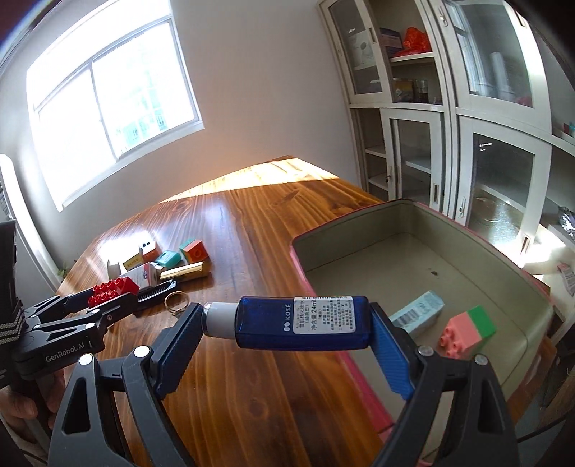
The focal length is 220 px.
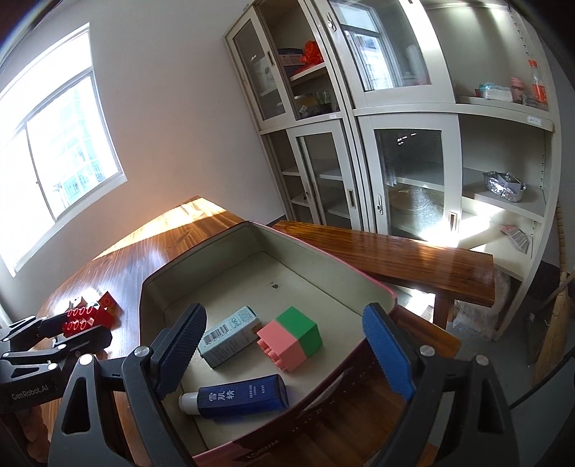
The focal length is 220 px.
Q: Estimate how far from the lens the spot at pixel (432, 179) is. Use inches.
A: 26.7
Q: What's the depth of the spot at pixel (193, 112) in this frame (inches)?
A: 46.5
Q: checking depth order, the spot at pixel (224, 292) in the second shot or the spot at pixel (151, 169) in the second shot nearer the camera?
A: spot at pixel (224, 292) in the second shot
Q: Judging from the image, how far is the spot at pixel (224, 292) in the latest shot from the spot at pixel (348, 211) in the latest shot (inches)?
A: 43.2
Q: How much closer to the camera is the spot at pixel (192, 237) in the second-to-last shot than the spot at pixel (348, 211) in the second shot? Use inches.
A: 31.3
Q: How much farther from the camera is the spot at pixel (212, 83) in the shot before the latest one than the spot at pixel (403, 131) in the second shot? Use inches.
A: 14.8
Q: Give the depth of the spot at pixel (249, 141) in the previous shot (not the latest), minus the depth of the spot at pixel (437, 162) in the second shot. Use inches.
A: 25.4
